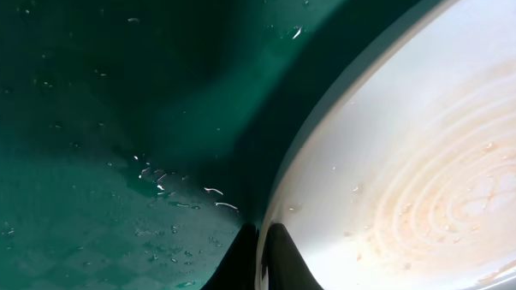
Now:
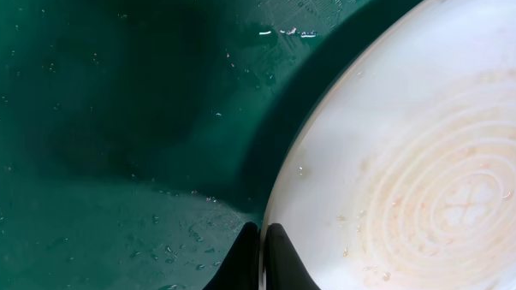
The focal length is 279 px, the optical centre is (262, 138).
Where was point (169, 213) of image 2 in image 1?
[188, 224]
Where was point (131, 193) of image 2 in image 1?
[148, 207]
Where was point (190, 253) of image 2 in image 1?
[209, 256]
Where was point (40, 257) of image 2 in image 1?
[57, 263]
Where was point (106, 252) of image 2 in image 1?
[124, 258]
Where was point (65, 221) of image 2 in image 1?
[79, 233]
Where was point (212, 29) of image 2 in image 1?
[244, 34]
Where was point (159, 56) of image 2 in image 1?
[178, 67]
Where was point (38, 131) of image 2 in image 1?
[40, 150]
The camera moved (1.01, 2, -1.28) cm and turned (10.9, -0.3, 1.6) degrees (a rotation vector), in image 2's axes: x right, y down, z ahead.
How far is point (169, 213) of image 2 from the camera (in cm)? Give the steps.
In image 1: (188, 224)
Lens distortion: small
With the camera's turn undone = (188, 224) rotated by (-10.9, 0.3, -1.6) degrees = (187, 289)
Shift in y = 289 - 213 = 76 px
Pixels from centre = 289 - 138 = 151 px
Depth = (focal length · move down - pixels from centre · move ahead) / shift = (279 · 2 - 151 · (-1.28)) / 76 = (558 - (-193.28)) / 76 = 751.28 / 76 = 9.9 cm
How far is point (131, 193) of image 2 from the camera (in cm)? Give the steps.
In image 1: (148, 207)
Lens distortion: small
With the camera's turn undone = (148, 207) rotated by (-10.9, 0.3, -1.6) degrees = (145, 270)
Shift in y = 270 - 193 = 77 px
Pixels from centre = 270 - 138 = 132 px
Depth = (focal length · move down - pixels from centre · move ahead) / shift = (279 · 2 - 132 · (-1.28)) / 77 = (558 - (-168.96)) / 77 = 726.96 / 77 = 9.4 cm
